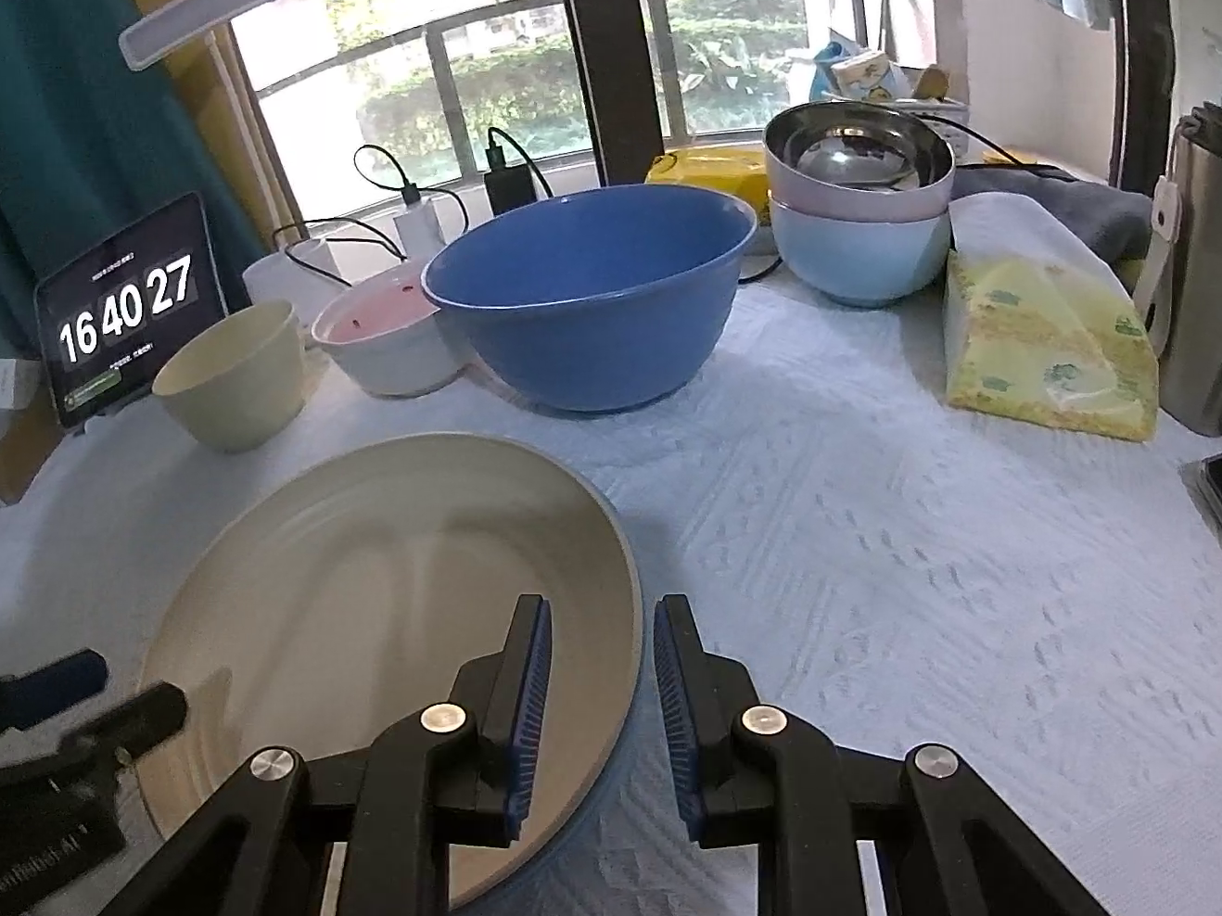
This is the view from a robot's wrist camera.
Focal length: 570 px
Query: Please work out how wide the large blue bowl near x=595, y=299 is.
Result: around 11.8 cm
Query: What's the camera's distance to the yellow tissue pack near x=1043, y=333?
Result: around 20.1 cm
Query: How far do you reckon the black tablet near x=121, y=296 is from the pale cream round plate near x=332, y=614?
Result: around 48.7 cm
Query: I'm trying to tell which is farther from the camera, the pale cream round plate or the black tablet near x=121, y=296.
Result: the black tablet
Query: Between the yellow tissue pack near x=1043, y=333 and the large blue bowl near x=595, y=299, what's the distance?
Result: around 20.7 cm
